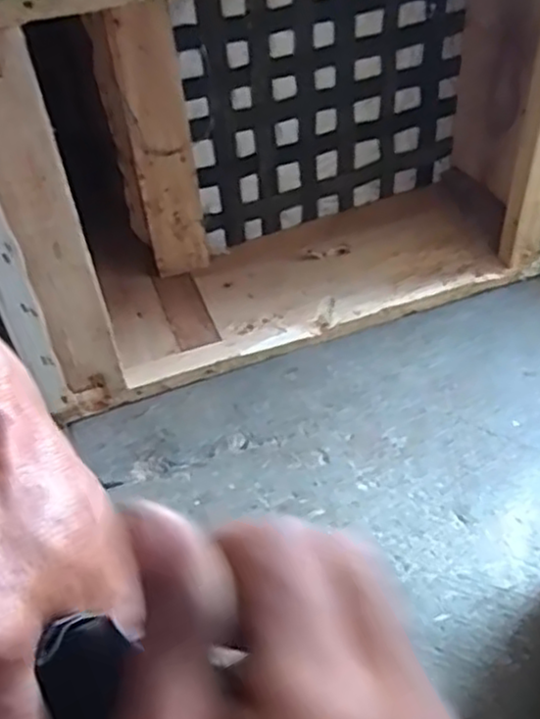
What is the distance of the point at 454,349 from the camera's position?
0.954 meters

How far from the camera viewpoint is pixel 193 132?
3.036ft

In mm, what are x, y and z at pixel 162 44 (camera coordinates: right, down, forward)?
(-122, -361, 817)

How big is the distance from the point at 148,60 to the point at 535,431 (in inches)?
24.62

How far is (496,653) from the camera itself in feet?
2.249

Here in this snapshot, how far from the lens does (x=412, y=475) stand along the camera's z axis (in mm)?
826

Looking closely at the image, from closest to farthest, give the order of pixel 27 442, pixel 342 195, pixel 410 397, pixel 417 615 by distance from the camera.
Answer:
pixel 27 442, pixel 417 615, pixel 410 397, pixel 342 195

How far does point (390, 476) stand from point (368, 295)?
11.11 inches

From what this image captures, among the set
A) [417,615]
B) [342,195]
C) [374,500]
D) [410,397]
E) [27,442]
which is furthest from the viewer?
[342,195]

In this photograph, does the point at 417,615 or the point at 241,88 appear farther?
the point at 241,88

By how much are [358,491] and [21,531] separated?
636 millimetres

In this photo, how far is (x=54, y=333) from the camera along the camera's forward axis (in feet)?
2.668

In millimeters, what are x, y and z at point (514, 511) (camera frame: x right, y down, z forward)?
(265, 163, 786)

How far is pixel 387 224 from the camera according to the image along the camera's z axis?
1.086 m

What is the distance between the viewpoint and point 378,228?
3.553 feet

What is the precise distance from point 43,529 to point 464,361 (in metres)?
0.794

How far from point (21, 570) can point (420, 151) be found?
1.039 metres

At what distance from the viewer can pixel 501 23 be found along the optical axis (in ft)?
3.243

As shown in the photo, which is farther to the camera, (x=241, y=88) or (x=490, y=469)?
(x=241, y=88)

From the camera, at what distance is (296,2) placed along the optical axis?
0.877 meters

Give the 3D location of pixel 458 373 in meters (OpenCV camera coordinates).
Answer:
(0.242, 0.017, 0.926)

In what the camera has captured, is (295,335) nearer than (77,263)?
No

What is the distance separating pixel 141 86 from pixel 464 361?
527mm
